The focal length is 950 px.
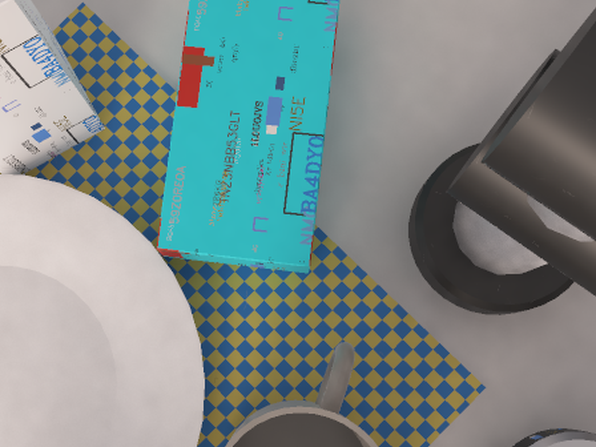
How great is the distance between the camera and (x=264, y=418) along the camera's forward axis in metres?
0.465

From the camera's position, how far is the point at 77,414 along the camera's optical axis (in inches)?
21.84

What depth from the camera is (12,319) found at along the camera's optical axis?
56.2 centimetres

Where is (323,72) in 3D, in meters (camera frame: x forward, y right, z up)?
(0.556, 0.015, 0.087)

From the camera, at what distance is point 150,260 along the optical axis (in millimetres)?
553

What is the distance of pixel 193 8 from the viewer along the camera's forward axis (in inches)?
22.07

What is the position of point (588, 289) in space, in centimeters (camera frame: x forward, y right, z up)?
(41.1, 11.9, -2.7)

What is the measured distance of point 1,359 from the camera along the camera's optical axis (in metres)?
0.558

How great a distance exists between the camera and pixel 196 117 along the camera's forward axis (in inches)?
21.67

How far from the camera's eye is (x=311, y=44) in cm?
55.9

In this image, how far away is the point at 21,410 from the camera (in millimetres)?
554

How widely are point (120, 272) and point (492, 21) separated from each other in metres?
0.274

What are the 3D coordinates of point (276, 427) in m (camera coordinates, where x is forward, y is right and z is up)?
(0.557, -0.013, -0.120)
